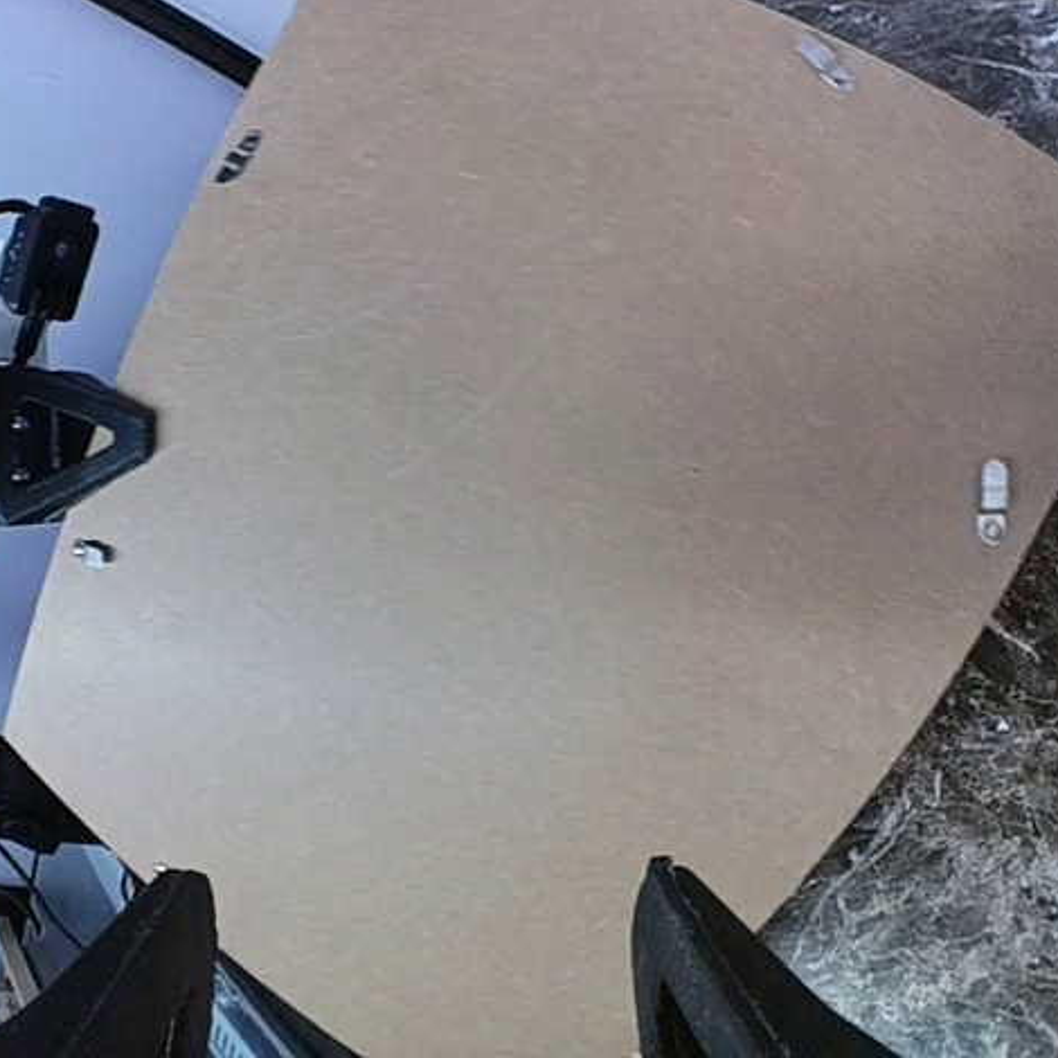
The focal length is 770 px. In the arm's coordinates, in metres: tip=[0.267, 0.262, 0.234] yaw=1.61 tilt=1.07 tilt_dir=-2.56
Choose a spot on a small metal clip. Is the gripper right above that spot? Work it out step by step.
Small metal clip: pixel (813, 50)
Where the gripper would land: (788, 842)
Gap right in the picture ≈ 0.083 m
Gap up in the picture ≈ 0.220 m
Picture right, in the arm's axes = (cos(yaw), sin(yaw)) = (cos(1.61), sin(1.61)) = (-0.039, 0.999)
Picture up, in the arm's axes = (-sin(yaw), cos(yaw)) = (-0.999, -0.039)
Move = gap right · picture right + gap up · picture up = 0.083 · (-0.039, 0.999) + 0.220 · (-0.999, -0.039) = (-0.223, 0.074) m
New position = tip + move = (0.267, 0.262) + (-0.223, 0.074) = (0.044, 0.336) m
Distance to move = √((-0.223)² + 0.074²) = 0.235 m
Lined up (within 0.02 m)? 0.235 ≥ 0.02, so no
